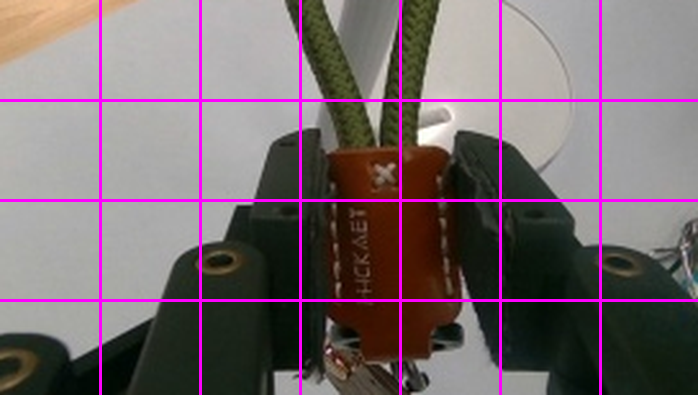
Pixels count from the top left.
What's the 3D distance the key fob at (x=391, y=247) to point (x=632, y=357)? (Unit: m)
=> 0.045 metres.
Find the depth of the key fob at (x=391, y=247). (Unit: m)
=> 0.097 metres.
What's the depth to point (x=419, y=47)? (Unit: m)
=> 0.099 metres.
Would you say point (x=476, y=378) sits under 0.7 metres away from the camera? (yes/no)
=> Yes.
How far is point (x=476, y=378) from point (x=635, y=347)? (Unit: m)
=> 0.281 metres.
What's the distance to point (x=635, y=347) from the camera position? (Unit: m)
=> 0.060 metres.
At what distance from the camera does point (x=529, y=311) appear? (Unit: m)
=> 0.080 metres.
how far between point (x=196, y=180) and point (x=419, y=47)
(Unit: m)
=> 0.263 metres.
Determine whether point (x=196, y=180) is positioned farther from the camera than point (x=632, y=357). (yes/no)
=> Yes.
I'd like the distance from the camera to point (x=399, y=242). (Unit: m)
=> 0.097 metres.
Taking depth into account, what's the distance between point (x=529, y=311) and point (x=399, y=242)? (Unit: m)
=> 0.026 metres.
